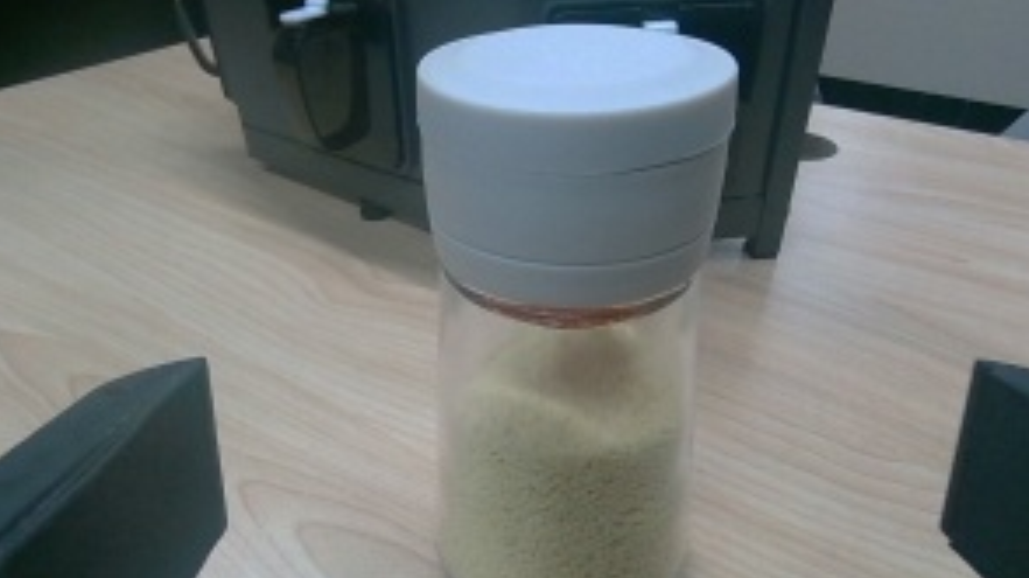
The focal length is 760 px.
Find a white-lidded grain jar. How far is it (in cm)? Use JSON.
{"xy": [572, 113], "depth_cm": 13.5}
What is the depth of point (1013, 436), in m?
0.08
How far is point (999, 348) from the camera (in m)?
0.34
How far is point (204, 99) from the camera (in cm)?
67.1
